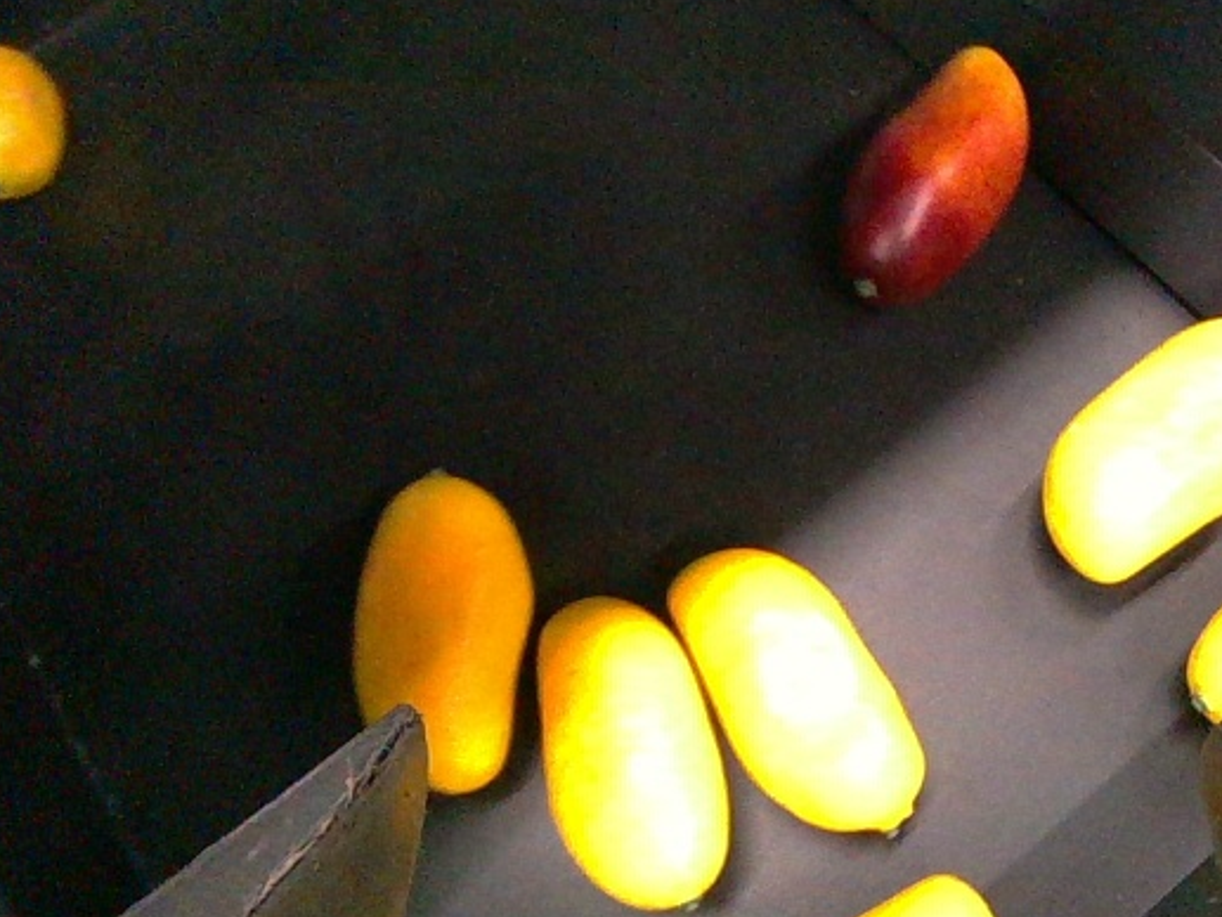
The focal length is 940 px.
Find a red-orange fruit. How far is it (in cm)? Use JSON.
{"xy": [937, 171], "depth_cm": 37.3}
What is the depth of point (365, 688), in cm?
32.8
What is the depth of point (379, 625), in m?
0.331
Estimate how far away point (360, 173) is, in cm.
47.8
